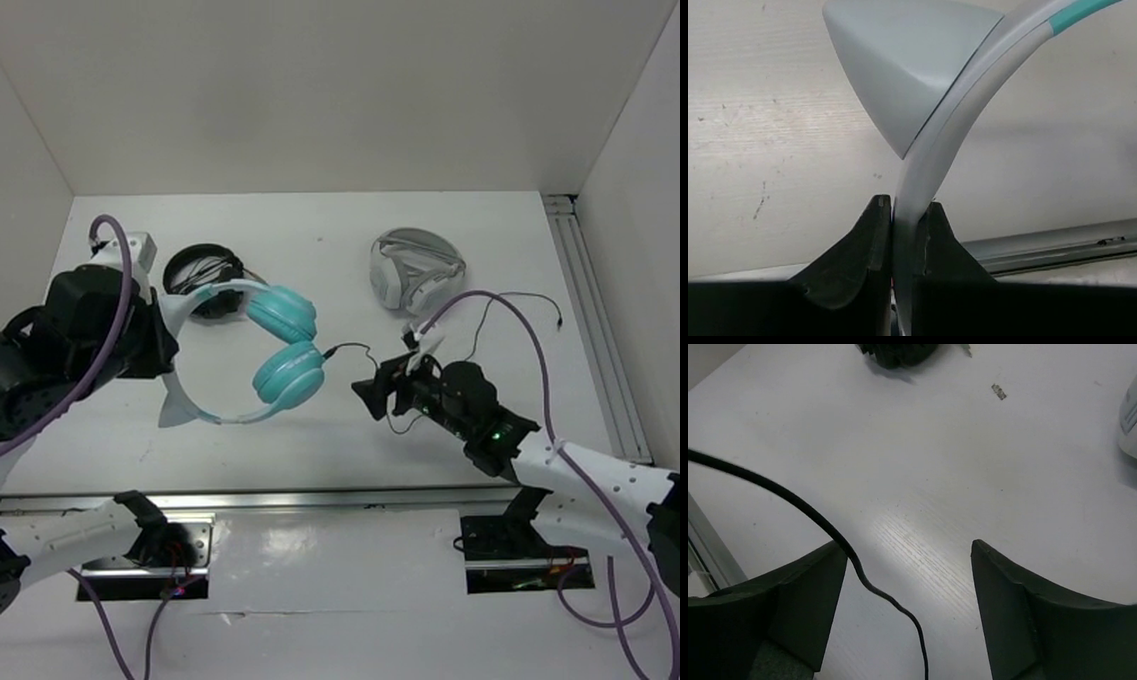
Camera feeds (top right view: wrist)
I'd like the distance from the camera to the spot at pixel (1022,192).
49.7 centimetres

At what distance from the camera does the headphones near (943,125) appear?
11.8 centimetres

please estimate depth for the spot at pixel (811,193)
47.2 centimetres

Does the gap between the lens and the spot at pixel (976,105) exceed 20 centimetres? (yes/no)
No

